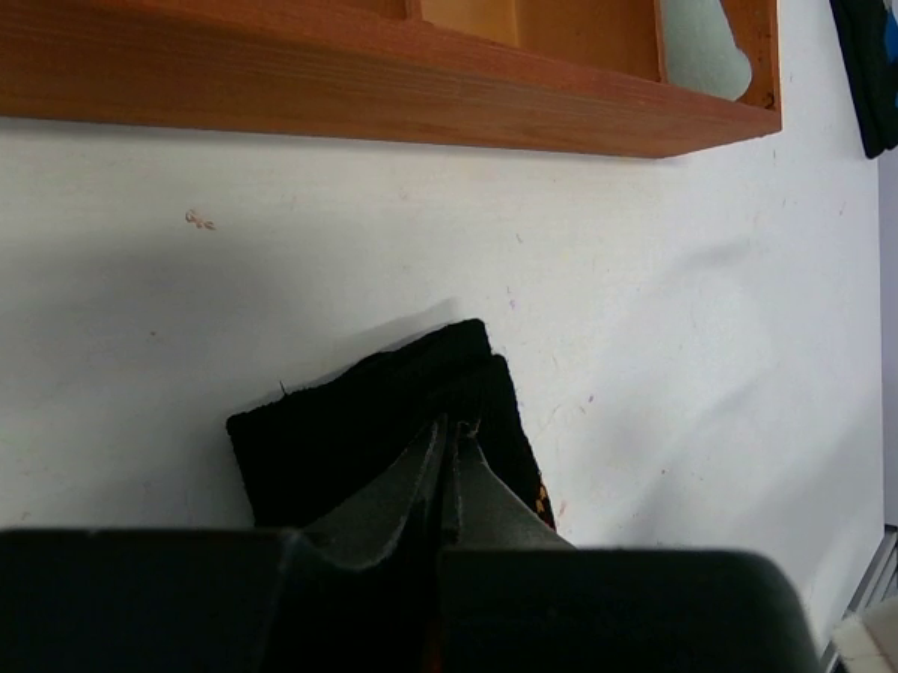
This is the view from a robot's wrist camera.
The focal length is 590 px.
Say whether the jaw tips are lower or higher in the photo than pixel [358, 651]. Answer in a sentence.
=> The jaw tips are higher in the photo.
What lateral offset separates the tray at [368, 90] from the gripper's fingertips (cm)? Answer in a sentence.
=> The horizontal offset in the image from the tool tip to the tray at [368, 90] is 1.3 cm left.
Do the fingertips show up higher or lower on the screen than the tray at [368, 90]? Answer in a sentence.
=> The fingertips are lower in the image.
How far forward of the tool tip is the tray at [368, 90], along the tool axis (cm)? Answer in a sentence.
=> Only counting the approach direction, the tray at [368, 90] is forward of the fingertip plane by 2.6 cm.
